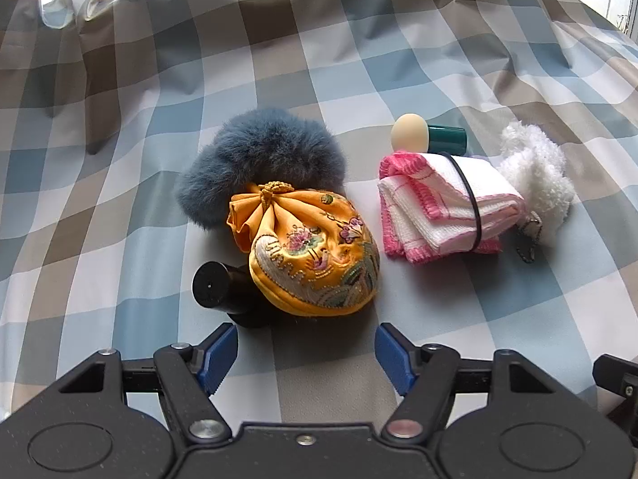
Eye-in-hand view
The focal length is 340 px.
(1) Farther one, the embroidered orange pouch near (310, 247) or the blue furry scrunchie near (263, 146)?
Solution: the blue furry scrunchie
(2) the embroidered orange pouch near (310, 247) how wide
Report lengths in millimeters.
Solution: 62 mm
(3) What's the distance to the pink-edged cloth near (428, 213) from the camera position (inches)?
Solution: 6.5 in
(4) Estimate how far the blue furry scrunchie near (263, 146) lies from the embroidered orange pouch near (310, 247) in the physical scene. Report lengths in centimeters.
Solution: 6.8 cm
